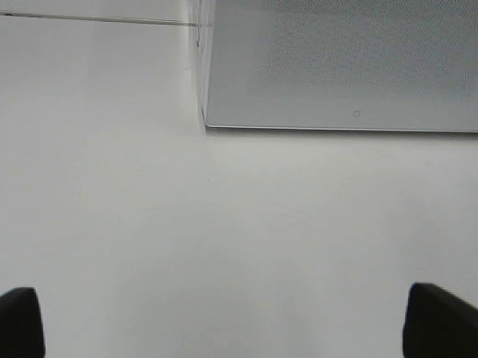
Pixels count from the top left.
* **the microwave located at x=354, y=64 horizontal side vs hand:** Right
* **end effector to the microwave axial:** 15.2 inches
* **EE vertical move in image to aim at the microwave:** Up
